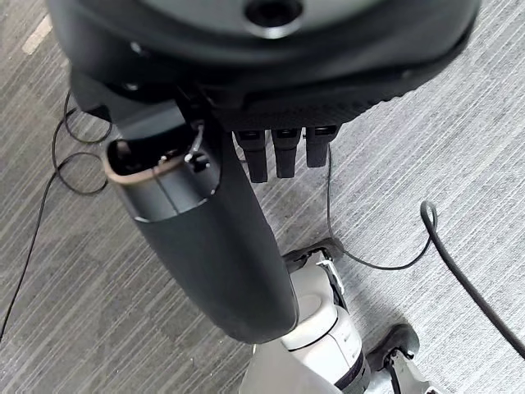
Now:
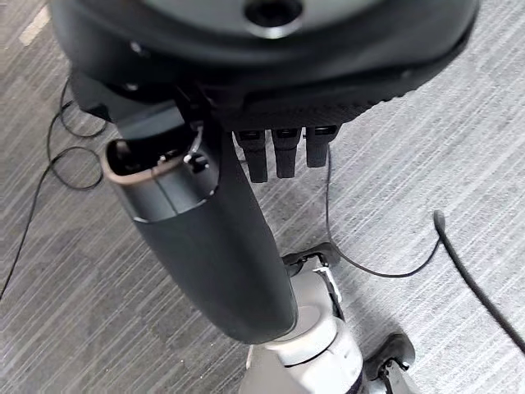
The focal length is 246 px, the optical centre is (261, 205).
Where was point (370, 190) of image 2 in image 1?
[370, 185]
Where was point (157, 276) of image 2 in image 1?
[163, 276]
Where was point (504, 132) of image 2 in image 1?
[500, 124]
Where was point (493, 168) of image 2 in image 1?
[490, 159]
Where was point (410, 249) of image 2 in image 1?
[411, 241]
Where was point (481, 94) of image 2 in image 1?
[476, 88]
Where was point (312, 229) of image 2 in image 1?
[315, 225]
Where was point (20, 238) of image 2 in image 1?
[28, 244]
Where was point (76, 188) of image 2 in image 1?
[82, 193]
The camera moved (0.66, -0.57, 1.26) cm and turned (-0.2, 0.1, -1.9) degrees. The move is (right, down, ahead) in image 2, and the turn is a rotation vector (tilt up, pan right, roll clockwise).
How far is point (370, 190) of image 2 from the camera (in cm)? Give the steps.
Match in image 1: (370, 185)
Lens distortion: small
Without the rotation = (370, 185) rotated by (0.2, -0.1, 1.9) degrees = (370, 188)
Shift in y = 188 − 190 = -2 px, too small to triangulate
Depth ≈ 56.6 cm
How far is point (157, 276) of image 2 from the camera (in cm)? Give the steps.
Match in image 1: (163, 276)
Lens distortion: small
Without the rotation = (163, 276) rotated by (0.2, -0.1, 1.9) degrees = (160, 272)
Shift in y = 272 − 276 = -4 px, too small to triangulate
Depth ≈ 63.3 cm
